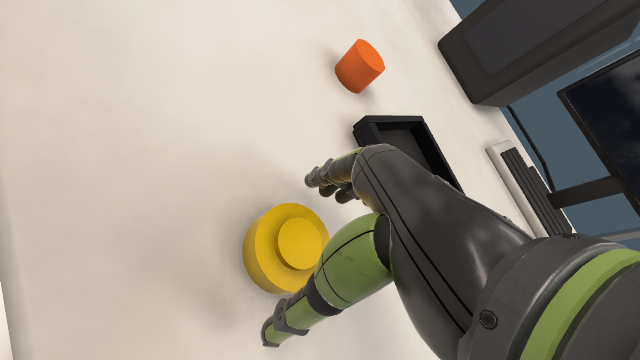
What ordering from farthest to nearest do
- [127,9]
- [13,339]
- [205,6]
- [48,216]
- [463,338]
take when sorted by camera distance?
[205,6], [127,9], [48,216], [13,339], [463,338]

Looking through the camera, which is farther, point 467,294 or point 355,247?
point 355,247

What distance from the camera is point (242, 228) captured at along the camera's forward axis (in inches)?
8.06

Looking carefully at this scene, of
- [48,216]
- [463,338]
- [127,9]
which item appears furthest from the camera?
[127,9]

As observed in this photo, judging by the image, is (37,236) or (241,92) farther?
(241,92)

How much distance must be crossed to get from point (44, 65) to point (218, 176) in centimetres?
13.2

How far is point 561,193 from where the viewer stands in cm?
82.3

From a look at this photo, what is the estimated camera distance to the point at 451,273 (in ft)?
0.224

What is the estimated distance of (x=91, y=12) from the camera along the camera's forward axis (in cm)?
20.4

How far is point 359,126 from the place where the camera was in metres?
0.335

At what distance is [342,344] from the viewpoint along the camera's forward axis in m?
0.215

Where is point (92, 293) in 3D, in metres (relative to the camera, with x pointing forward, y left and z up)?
(0.140, 0.126, -0.063)

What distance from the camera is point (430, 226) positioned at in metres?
0.079

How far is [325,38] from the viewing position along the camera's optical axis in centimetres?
41.9

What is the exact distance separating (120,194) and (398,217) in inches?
6.96

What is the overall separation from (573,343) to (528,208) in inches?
30.80

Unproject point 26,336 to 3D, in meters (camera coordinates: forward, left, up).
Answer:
(0.121, 0.142, -0.076)

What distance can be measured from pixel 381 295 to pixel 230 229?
0.171m

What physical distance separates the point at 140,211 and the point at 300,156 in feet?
0.503

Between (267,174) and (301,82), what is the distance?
0.509 feet

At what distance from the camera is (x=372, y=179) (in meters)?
0.116

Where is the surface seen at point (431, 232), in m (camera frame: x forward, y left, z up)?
(0.077, -0.034, -0.016)

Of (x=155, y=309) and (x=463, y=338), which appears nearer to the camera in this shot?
(x=463, y=338)
